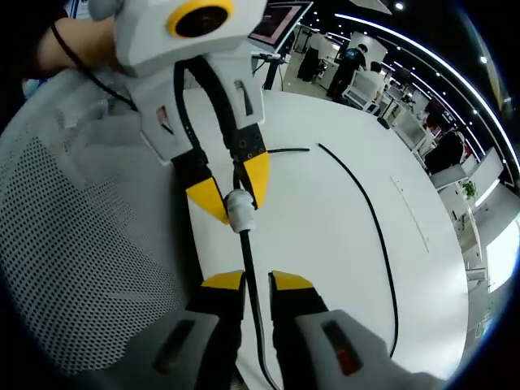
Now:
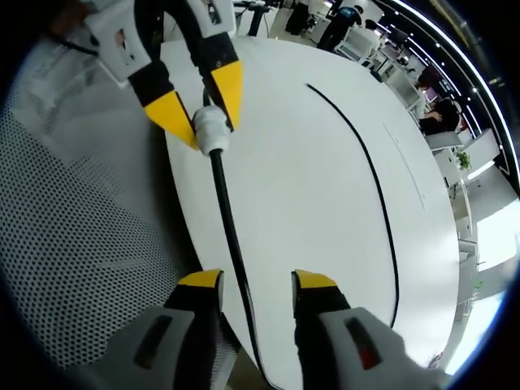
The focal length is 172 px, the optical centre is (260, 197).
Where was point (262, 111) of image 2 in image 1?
[275, 172]
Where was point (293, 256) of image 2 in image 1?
hidden
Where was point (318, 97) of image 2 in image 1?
[327, 154]
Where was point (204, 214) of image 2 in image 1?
[220, 264]
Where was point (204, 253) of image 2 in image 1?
hidden
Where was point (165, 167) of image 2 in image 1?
[186, 218]
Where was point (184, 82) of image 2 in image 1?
[205, 135]
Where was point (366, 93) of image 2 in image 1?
[373, 143]
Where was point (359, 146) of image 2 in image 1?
[364, 201]
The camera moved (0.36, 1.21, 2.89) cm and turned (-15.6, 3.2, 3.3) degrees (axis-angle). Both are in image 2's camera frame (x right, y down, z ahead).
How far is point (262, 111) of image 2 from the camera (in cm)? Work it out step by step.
Same point in image 1: (275, 172)
Lens distortion: too large to triangulate
Depth by eye ≈ 26.5 cm
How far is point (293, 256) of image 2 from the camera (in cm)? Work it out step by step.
Same point in image 1: hidden, so can't triangulate
Depth by eye ≈ 19.8 cm
